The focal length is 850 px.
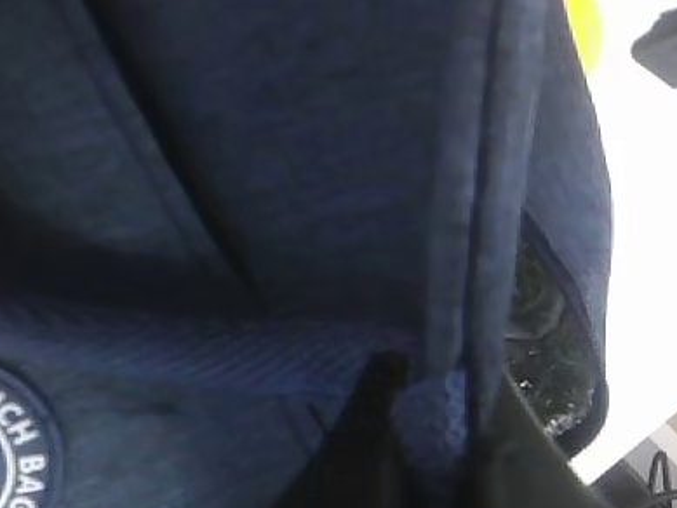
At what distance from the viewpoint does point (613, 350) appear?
0.329 metres

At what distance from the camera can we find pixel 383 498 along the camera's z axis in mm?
83

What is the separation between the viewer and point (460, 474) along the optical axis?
0.291 feet

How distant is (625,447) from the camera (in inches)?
13.25

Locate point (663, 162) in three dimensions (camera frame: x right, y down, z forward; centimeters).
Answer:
(12.8, -3.6, 32.7)

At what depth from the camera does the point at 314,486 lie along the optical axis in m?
0.087

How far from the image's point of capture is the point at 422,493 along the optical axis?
8.8cm

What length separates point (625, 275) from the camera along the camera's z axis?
1.073 ft

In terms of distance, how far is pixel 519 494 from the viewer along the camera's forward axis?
83 millimetres

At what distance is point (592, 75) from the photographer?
310 millimetres

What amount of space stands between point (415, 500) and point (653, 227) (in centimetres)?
27.1

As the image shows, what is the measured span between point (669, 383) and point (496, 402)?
26.6 cm

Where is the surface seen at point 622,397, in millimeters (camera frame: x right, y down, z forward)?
(111, 56, 333)

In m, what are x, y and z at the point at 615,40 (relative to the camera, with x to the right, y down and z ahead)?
(0.104, -0.080, 0.312)
